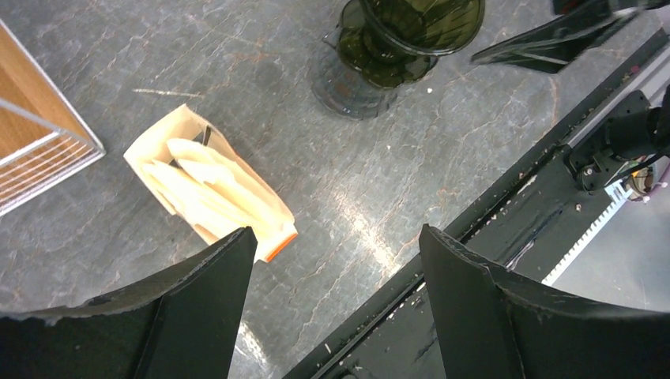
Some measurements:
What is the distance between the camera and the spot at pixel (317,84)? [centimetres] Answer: 38.5 centimetres from the camera.
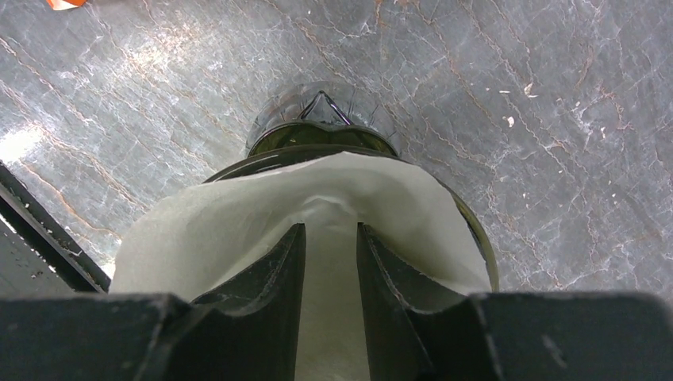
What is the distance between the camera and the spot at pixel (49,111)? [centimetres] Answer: 24.2 centimetres from the camera.
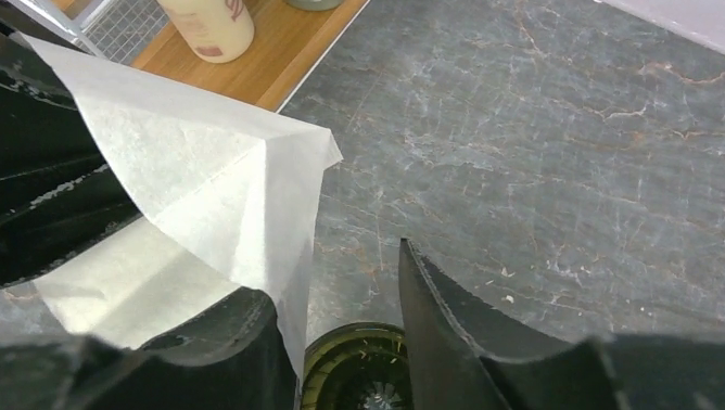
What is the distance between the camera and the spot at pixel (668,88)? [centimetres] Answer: 48.9 centimetres from the camera.
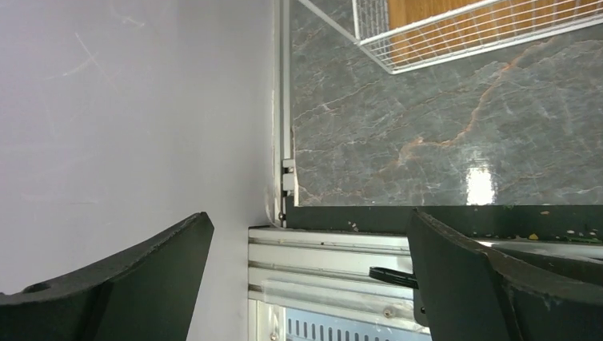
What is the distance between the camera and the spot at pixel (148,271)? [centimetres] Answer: 9.2 centimetres from the camera.
